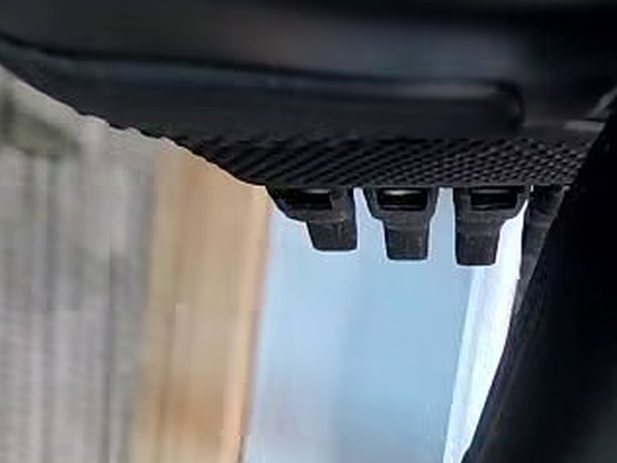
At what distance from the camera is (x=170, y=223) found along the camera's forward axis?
74.4 centimetres

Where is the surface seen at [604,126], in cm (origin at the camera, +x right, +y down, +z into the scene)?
(3.1, -1.2, 6.0)

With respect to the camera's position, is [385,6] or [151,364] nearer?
[385,6]

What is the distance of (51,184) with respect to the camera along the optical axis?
67.6cm

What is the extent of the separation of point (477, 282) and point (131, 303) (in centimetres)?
44.7

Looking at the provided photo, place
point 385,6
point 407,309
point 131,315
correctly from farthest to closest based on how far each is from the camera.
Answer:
point 131,315 → point 407,309 → point 385,6

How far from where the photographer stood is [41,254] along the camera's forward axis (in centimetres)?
67.4

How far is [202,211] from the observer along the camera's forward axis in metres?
0.706

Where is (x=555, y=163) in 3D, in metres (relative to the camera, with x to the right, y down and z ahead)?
(0.039, -0.011, 0.090)

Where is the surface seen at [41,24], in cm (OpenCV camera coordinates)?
(-2.2, -1.8, 6.1)

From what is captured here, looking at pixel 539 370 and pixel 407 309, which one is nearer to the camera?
pixel 539 370

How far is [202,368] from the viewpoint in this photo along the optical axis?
0.675 m

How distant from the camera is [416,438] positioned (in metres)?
0.454

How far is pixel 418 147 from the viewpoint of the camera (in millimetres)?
91

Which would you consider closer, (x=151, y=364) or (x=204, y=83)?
(x=204, y=83)

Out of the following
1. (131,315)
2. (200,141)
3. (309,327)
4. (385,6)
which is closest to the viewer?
(385,6)

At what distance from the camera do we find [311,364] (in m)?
0.574

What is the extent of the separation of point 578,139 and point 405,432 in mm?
433

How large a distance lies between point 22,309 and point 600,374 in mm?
687

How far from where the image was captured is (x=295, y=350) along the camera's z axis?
0.595 metres

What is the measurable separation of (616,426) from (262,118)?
0.050 m

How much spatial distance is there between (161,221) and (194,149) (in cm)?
66.6

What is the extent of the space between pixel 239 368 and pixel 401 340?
21.9 centimetres
